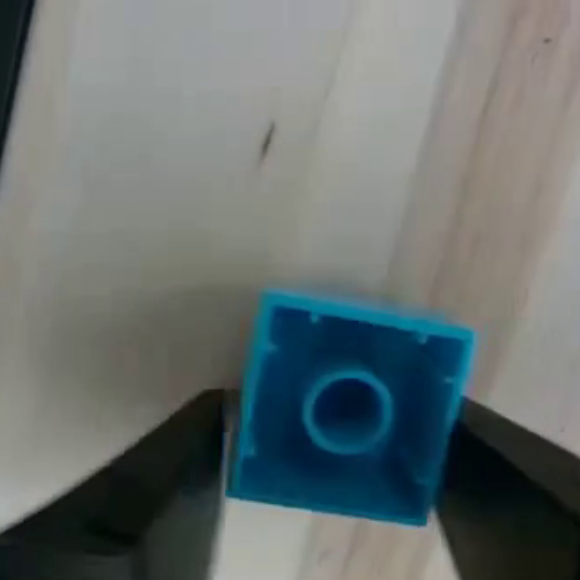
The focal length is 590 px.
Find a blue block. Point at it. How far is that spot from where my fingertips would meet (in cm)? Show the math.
Where the fingertips would meet: pixel (338, 421), depth ≈ 10.9 cm
Blue block: pixel (361, 366), depth ≈ 9.2 cm
Forward = object depth - fingertip depth = 9.2 - 10.9 = -1.7 cm
Right of the fingertips ≈ 0.2 cm
Down from the fingertips ≈ -1.1 cm
Straight-line distance = √(forward² + right² + down²) = √((-1.7)² + 0.2² + (-1.1)²) = 2.0 cm
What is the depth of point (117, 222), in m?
0.101
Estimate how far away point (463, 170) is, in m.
0.103
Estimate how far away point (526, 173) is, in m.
0.104
